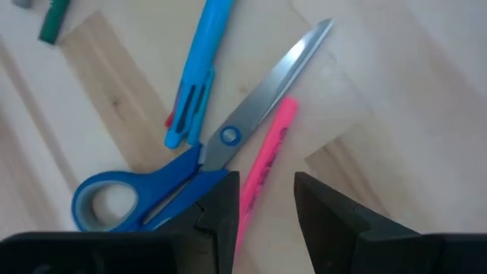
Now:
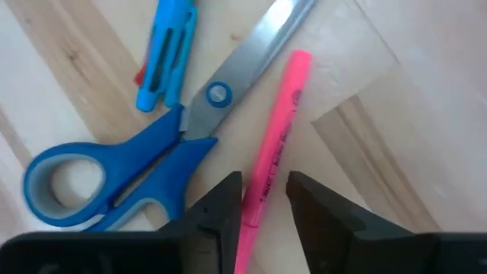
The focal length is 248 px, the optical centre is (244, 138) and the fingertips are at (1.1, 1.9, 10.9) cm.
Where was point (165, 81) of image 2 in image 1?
[188, 125]
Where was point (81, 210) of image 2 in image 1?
[116, 227]
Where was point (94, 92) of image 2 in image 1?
[131, 131]
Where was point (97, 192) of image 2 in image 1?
[130, 211]
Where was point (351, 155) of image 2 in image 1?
[337, 186]
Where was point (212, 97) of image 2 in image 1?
[224, 138]
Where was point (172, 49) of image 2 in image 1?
[194, 100]
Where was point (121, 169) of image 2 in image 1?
[151, 193]
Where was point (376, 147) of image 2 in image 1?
[357, 179]
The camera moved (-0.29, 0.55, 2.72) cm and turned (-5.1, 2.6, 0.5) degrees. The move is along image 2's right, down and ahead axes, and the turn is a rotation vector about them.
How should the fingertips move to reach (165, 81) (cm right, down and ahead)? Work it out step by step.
Same point in image 1: (188, 125)
Lens distortion: small
Corrected for the turn = (188, 125) rotated by (5.1, -2.6, -0.5) degrees = (175, 103)
Shift in y = 103 - 81 = 22 px
Pixels from centre = 103 - 138 = -35 px
Depth = (focal length * move down - pixels from centre * move ahead) / shift = (248 * 0.55 - (-35) * 2.72) / 22 = (136.4 - (-95.2)) / 22 = 231.6 / 22 = 10.5 cm
Right of the camera = (x - centre x) * depth / focal length = (165 - 244) * 10.5 / 248 = -3.3 cm
Down from the camera = (y - centre y) * depth / focal length = (81 - 138) * 10.5 / 248 = -2.4 cm
Offset = (right, down, depth) - fingertips = (-3.3, -2.4, 10.5) - (1.1, 1.9, 10.9) = (-4.4, -4.3, -0.4) cm
Between the fingers? no
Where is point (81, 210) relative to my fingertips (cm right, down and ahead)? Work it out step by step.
Same point in image 1: (116, 227)
Lens distortion: small
Corrected for the turn = (116, 227) rotated by (5.1, -2.6, -0.5) degrees = (106, 206)
Shift in x = 106 - 81 = 25 px
Pixels from centre = 106 - 244 = -138 px
Depth = (focal length * move right - pixels from centre * move ahead) / shift = (248 * (-0.29) - (-138) * 2.72) / 25 = (-71.92 - (-375.36)) / 25 = 303.44 / 25 = 12.1 cm
Right of the camera = (x - centre x) * depth / focal length = (81 - 244) * 12.1 / 248 = -8.0 cm
Down from the camera = (y - centre y) * depth / focal length = (210 - 138) * 12.1 / 248 = 3.5 cm
Offset = (right, down, depth) - fingertips = (-8.0, 3.5, 12.1) - (1.1, 1.9, 10.9) = (-9.1, 1.6, 1.2) cm
Between the fingers? no
